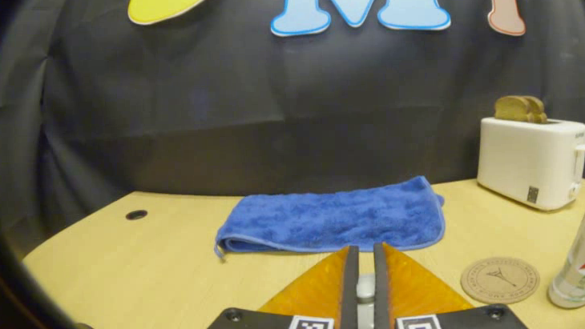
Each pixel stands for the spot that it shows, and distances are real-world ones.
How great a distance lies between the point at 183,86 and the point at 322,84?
1.155ft

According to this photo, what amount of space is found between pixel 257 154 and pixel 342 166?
7.87 inches

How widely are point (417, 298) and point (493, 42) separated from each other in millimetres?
615

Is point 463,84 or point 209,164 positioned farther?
point 209,164

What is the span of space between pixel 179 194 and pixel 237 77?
392 millimetres

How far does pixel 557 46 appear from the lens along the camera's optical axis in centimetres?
29.6

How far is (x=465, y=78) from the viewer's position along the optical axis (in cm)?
42.4

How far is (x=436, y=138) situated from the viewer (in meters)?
0.48

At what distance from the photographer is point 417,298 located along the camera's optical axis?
78 millimetres

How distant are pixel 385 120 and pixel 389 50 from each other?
0.18 metres

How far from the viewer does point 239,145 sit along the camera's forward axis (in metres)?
0.60

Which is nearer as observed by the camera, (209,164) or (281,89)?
(281,89)

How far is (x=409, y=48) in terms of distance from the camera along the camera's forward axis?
446 mm

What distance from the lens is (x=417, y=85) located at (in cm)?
46.5

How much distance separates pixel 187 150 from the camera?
2.056 ft

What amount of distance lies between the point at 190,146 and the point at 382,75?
505 mm

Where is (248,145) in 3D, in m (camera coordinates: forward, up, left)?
(0.593, 0.048, 0.106)

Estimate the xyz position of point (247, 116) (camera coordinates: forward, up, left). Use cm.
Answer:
(57.2, 12.1, 10.8)

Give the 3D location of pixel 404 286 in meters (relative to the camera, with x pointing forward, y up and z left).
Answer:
(0.090, -0.061, -0.043)

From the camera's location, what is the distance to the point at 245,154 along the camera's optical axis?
60.2 centimetres
